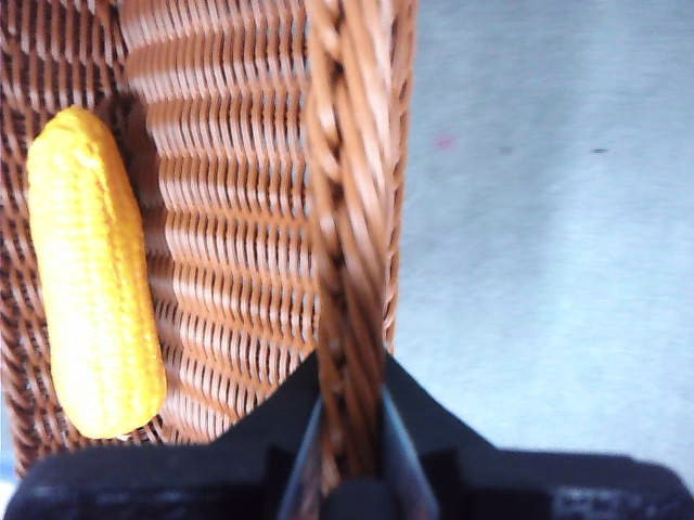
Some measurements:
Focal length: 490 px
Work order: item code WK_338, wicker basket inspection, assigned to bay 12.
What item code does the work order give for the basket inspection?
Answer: WK_338
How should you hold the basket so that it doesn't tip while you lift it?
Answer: Grip the rim firmly and keep it level
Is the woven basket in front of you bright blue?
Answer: No, the woven basket is brown.
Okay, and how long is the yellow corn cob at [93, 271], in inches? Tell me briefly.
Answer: Approximately 5.3 inches.
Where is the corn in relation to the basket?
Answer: Inside the basket
